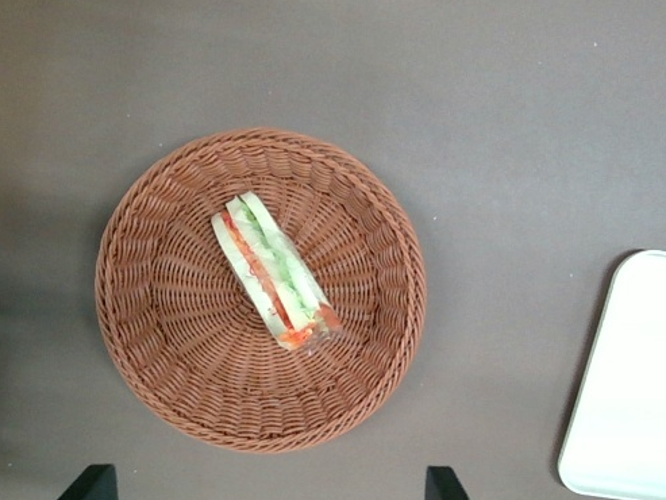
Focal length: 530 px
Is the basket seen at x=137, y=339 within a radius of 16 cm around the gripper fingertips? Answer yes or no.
No
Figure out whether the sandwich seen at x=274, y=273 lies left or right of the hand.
Left
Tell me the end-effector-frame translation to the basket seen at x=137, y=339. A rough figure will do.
Left by 15 cm / down by 4 cm / forward by 33 cm
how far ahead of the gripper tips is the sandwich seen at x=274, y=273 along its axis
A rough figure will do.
Approx. 26 cm
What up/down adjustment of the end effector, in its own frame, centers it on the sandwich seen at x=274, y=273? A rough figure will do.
Up by 3 cm
